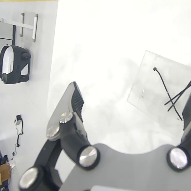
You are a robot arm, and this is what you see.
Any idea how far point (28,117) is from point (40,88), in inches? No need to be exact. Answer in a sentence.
Point (40,88) lies at a distance from point (28,117) of about 32 in.
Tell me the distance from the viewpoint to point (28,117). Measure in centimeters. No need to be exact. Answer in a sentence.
Point (28,117) has a depth from the camera of 305 cm.
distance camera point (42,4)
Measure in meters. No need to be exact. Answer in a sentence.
Point (42,4) sits 2.07 m from the camera.
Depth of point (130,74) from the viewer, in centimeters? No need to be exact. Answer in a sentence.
Point (130,74) lies at roughly 23 cm from the camera.
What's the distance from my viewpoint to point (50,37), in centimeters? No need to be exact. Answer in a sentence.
Measured from the camera, point (50,37) is 204 cm away.
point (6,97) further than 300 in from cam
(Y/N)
N
